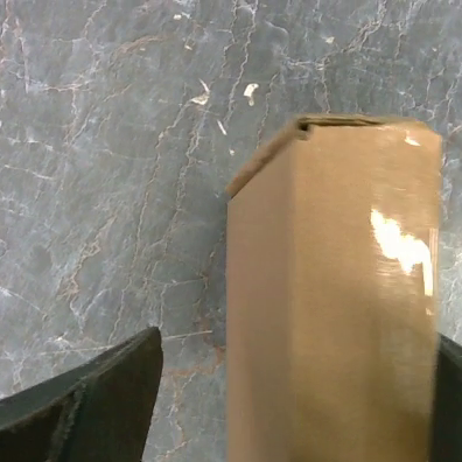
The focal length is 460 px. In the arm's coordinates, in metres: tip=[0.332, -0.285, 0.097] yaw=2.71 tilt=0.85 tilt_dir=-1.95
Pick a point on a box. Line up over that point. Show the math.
Box: at (335, 204)
Going straight down, the gripper lands at: (284, 340)
Error right in the picture: about 0.014 m
Error up in the picture: about 0.036 m
Picture right, in the arm's axes = (cos(yaw), sin(yaw)) = (cos(2.71), sin(2.71)) = (-0.908, 0.418)
Picture up, in the arm's axes = (-sin(yaw), cos(yaw)) = (-0.418, -0.908)
Move = error right * picture right + error up * picture up = 0.014 * (-0.908, 0.418) + 0.036 * (-0.418, -0.908) = (-0.028, -0.027) m
New position = tip + move = (0.332, -0.285) + (-0.028, -0.027) = (0.304, -0.312) m
Distance to move = sqrt((-0.028)^2 + (-0.027)^2) = 0.039 m
Lined up before the move (within 0.02 m)? 0.039 >= 0.02, so no
